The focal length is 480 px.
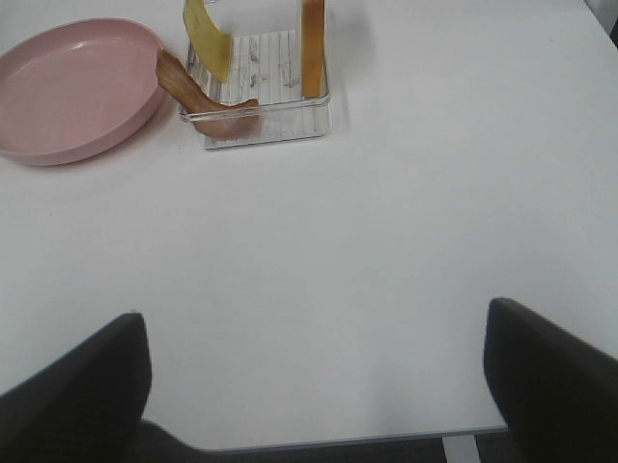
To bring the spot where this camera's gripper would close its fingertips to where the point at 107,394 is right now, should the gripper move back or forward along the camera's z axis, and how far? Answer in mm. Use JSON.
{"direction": "back", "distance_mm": 24}

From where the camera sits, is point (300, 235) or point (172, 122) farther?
point (172, 122)

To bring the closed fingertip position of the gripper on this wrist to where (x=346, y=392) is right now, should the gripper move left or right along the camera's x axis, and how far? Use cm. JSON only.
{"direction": "right", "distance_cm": 2.4}

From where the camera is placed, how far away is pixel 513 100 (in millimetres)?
443

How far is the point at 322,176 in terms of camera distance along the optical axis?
420 millimetres

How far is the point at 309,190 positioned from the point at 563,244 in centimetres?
19.9

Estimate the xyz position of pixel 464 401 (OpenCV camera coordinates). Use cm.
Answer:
(9.7, 11.7, 30.4)

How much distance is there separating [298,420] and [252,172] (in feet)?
0.701

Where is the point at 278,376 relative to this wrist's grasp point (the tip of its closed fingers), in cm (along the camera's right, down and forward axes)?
(-2.1, 7.8, 20.6)

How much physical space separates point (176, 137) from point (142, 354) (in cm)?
38.1

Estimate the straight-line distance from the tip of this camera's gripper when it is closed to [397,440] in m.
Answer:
0.214

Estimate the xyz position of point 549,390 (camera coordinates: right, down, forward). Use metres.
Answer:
(0.046, 0.034, 0.094)

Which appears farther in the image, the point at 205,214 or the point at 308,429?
the point at 205,214

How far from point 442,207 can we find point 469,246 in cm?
4.0

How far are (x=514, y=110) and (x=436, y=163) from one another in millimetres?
93

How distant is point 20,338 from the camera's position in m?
0.366

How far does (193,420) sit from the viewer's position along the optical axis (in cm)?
31.7

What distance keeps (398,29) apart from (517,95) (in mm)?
151

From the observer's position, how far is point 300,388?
1.051 feet

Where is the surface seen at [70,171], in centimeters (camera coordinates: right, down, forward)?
(-22.4, -4.1, 45.9)

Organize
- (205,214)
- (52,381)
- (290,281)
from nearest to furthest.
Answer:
(52,381) < (290,281) < (205,214)

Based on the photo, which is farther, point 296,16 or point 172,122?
point 296,16

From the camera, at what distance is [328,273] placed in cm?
36.5

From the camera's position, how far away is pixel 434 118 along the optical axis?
44.3 centimetres

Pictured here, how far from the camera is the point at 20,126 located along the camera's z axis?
491mm

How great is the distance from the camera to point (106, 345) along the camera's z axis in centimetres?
9.8

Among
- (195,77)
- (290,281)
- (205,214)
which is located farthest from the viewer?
(195,77)
